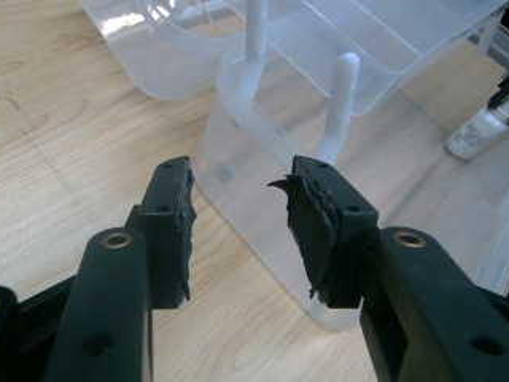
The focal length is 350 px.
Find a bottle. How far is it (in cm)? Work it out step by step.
Pixel: (484, 128)
Opposite edges: (480, 110), (500, 133)
Apparent size = √((500 - 480)² + (133 - 110)²) = 30 px
Actual size ≈ 2.9 cm
Distance from the camera = focal length · actual size / apparent size = 350 · 2.9 / 30 = 33.8 cm
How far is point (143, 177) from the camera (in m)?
0.261
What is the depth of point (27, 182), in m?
0.234
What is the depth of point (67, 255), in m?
0.218
